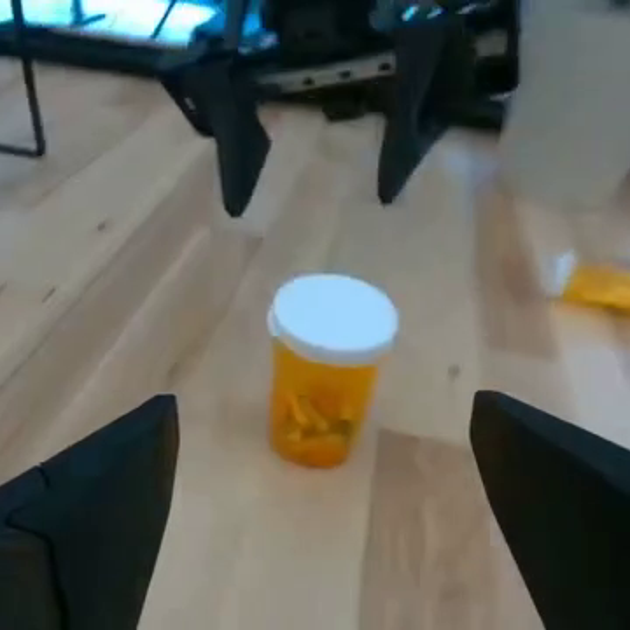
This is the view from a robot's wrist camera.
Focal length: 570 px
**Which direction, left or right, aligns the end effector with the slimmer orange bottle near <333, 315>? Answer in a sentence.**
Horizontally, the slimmer orange bottle near <333, 315> is offset from the gripper to the right.

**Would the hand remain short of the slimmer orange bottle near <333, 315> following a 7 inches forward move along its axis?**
No.

